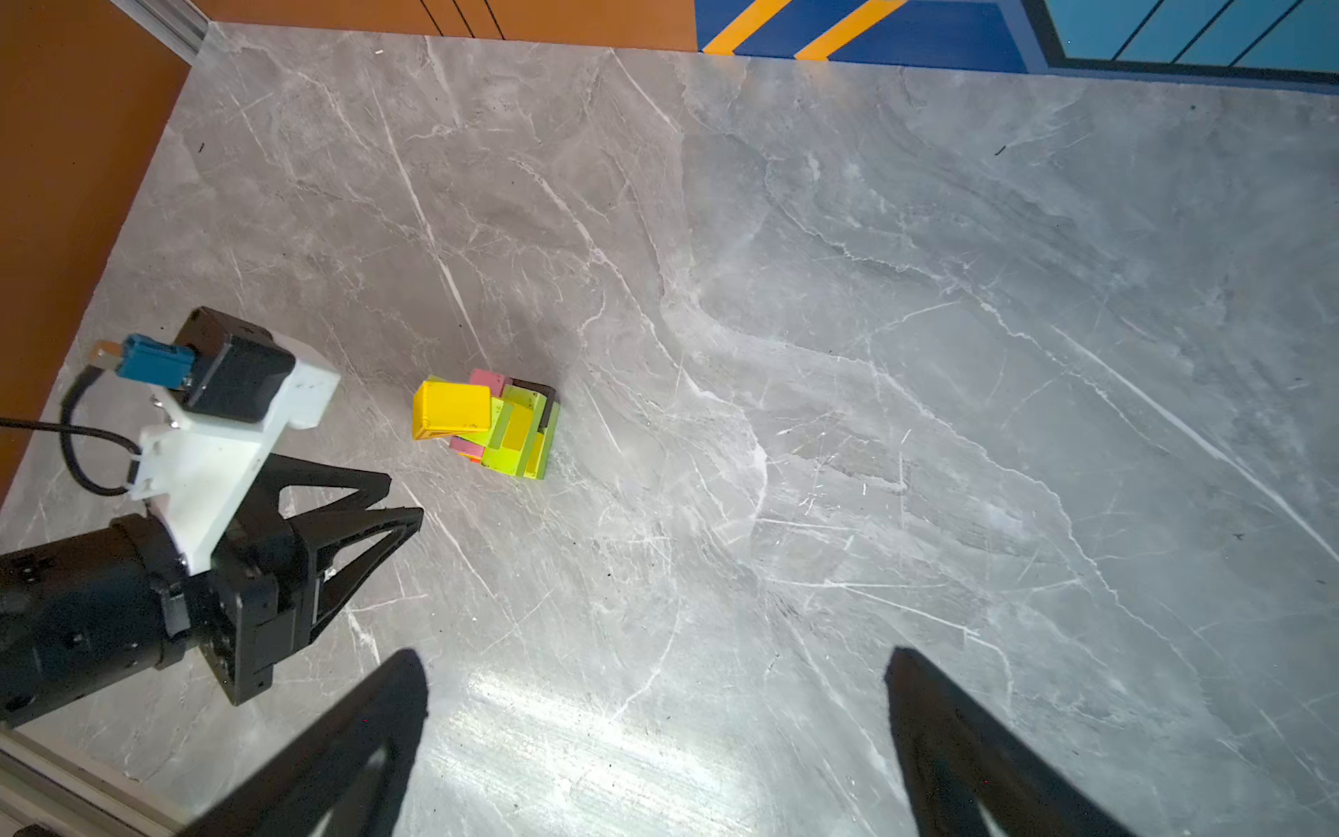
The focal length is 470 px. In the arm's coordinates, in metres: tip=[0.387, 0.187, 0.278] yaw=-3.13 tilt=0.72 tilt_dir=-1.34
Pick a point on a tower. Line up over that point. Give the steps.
Tower: at (492, 427)
Going straight down, the gripper lands at: (716, 562)
Gap right in the image ≈ -0.135 m
Gap up in the image ≈ 0.084 m
Image right, in the arm's axes = (cos(yaw), sin(yaw)) = (cos(-3.13), sin(-3.13)) = (-1.000, -0.012)
Image up, in the arm's axes = (-sin(yaw), cos(yaw)) = (0.012, -1.000)
Move = gap right × image right + gap up × image up = -0.135 × (-1.000, -0.012) + 0.084 × (0.012, -1.000) = (0.136, -0.082) m
Goal = tip + move = (0.387, 0.187) + (0.136, -0.082) = (0.523, 0.105) m
Distance to move = √(0.136² + (-0.082)²) = 0.159 m
Lined up already (within 0.02 m)? 0.159 ≥ 0.02, so no
